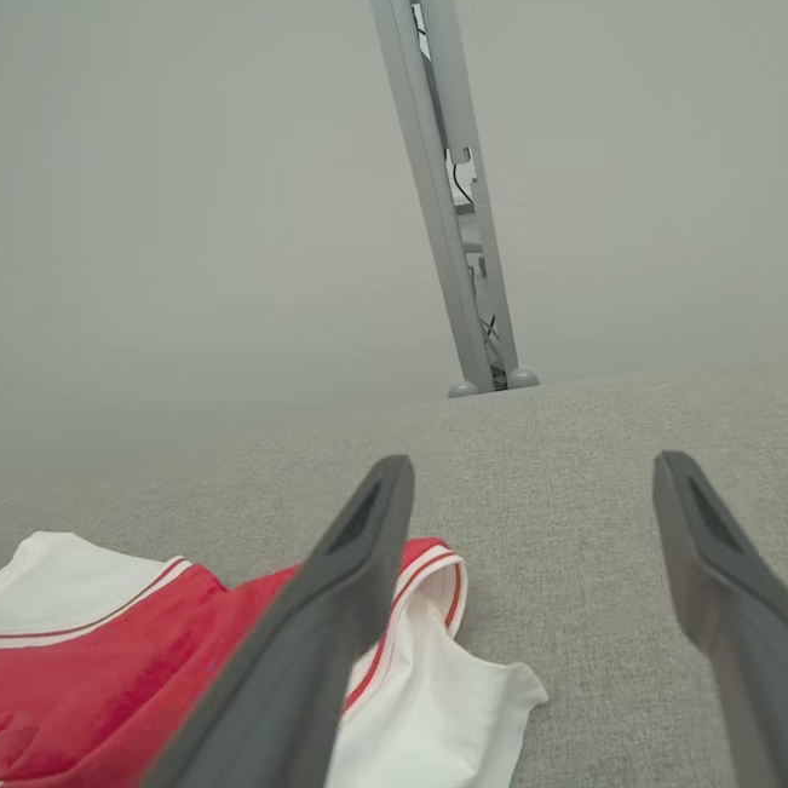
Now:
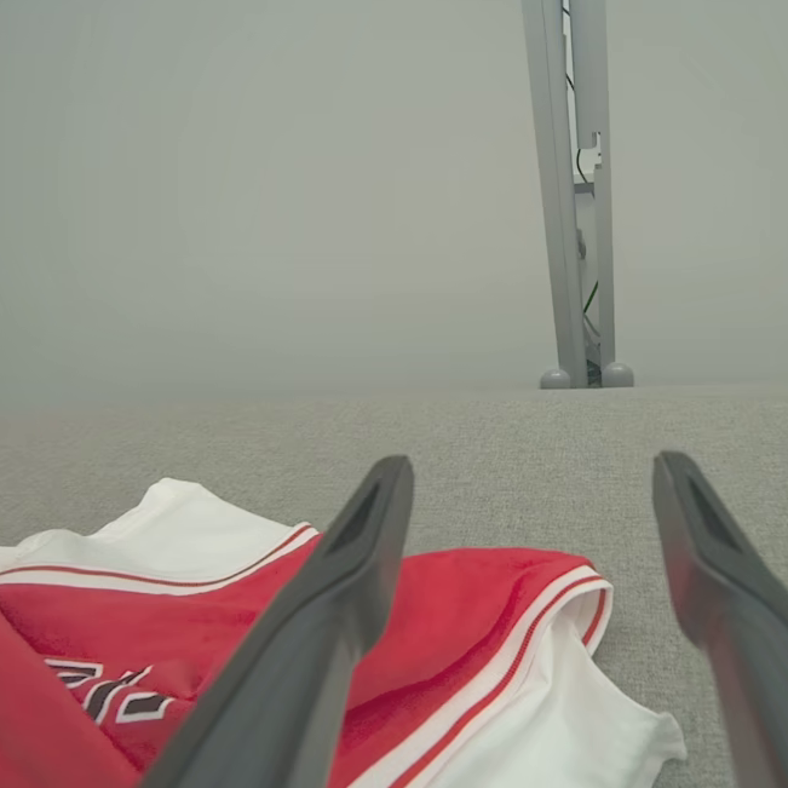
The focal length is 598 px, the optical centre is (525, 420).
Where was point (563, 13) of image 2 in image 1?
[418, 32]
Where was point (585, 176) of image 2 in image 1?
[465, 195]
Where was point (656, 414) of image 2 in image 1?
[538, 408]
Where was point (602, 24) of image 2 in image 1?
[458, 41]
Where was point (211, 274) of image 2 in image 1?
[91, 321]
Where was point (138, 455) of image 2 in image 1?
[13, 513]
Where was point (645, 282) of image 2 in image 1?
[536, 286]
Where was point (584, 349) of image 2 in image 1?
[487, 359]
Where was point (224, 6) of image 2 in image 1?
[73, 48]
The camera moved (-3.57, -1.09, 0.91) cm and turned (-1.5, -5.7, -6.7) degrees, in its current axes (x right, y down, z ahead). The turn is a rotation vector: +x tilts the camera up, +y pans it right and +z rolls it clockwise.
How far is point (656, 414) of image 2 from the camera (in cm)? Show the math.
Same point in image 1: (538, 408)
Lens distortion: small
Corrected for the turn = (538, 408) rotated by (1.5, 5.7, 6.7) degrees = (600, 397)
Shift in x = 600 - 656 = -56 px
Pixels from centre = 600 - 525 = 75 px
Depth = (focal length * move right - pixels from centre * move ahead) / shift = (598 * (-3.57) - 75 * 0.91) / (-56) = (-2134.86 - 68.25) / (-56) = -2203.11 / (-56) = 39.3 cm
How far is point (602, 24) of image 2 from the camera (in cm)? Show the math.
Same point in image 1: (458, 41)
Lens distortion: small
Corrected for the turn = (458, 41) rotated by (1.5, 5.7, 6.7) degrees = (563, 18)
Shift in x = 563 - 602 = -39 px
Pixels from centre = 563 - 525 = 38 px
Depth = (focal length * move right - pixels from centre * move ahead) / shift = (598 * (-3.57) - 38 * 0.91) / (-39) = (-2134.86 - 34.58) / (-39) = -2169.44 / (-39) = 55.6 cm
